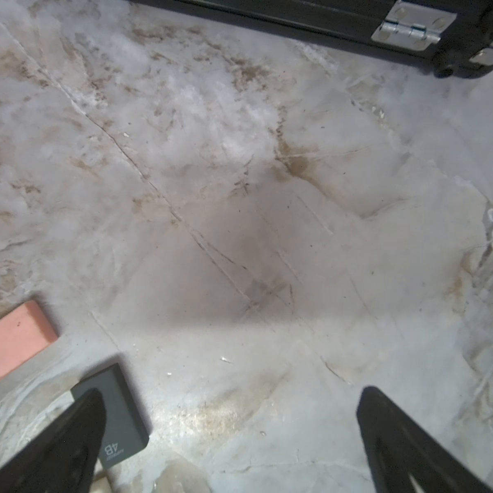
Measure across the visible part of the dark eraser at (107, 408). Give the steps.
Actual size ≈ 4.5 cm
Endpoints: (93, 375), (128, 457)
Size in pixels = √((128 − 93)² + (457 − 375)²) = 89 px
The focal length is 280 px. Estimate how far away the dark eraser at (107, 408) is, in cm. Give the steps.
Distance = focal length × actual size / size in pixels = 280 × 4.5 / 89 = 14.2 cm
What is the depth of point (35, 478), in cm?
6.3
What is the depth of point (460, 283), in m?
0.177
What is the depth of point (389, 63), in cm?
17.8
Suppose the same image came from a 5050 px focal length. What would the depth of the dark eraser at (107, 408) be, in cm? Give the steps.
Distance = focal length × actual size / size in pixels = 5050 × 4.5 / 89 = 255.3 cm
